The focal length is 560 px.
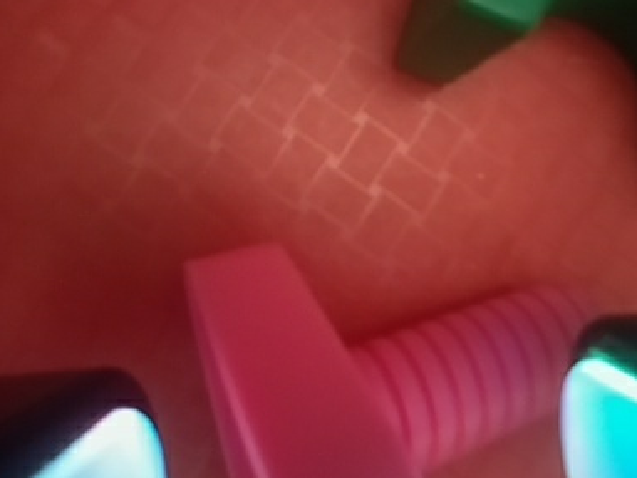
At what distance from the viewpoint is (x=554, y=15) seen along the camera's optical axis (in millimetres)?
86

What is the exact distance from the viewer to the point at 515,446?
3.58 inches

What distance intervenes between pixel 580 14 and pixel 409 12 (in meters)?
0.028

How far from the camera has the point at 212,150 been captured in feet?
0.269

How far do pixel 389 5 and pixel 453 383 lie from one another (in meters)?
0.057

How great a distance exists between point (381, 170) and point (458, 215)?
0.57 inches

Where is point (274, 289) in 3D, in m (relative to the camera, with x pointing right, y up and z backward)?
(-0.005, -0.006, -0.066)

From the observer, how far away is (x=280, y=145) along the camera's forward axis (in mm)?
83

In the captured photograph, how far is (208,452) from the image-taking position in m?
0.085

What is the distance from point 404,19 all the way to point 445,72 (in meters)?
0.012

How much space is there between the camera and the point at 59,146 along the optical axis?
0.261 ft

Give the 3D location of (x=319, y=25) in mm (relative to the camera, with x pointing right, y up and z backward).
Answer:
(0, 32, -82)

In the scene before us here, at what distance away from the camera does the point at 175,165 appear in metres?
0.082

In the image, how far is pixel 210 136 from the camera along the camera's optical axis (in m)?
0.082

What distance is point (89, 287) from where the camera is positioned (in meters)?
0.081

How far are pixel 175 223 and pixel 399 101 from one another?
38mm

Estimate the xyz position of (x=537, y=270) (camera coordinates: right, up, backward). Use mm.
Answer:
(36, -5, -89)
